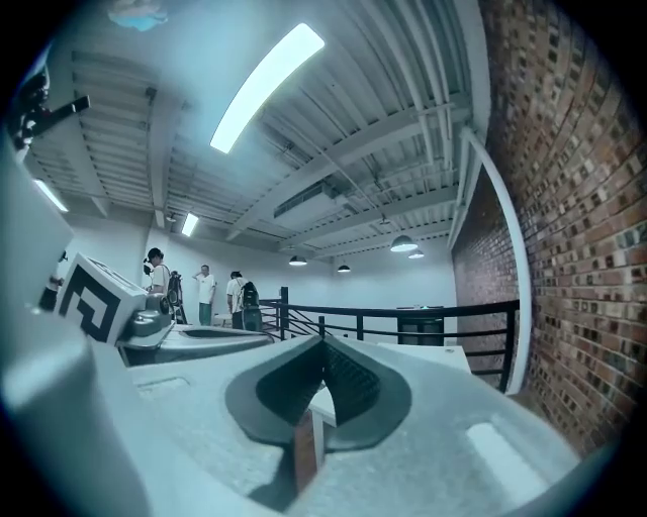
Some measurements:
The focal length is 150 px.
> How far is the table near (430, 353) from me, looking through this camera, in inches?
29.9
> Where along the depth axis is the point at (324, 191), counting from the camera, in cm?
230.5
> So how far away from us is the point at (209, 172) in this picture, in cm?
191.1
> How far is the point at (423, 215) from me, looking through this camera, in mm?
3691
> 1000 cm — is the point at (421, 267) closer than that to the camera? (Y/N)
Y.
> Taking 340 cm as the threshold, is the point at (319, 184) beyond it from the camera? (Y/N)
N.
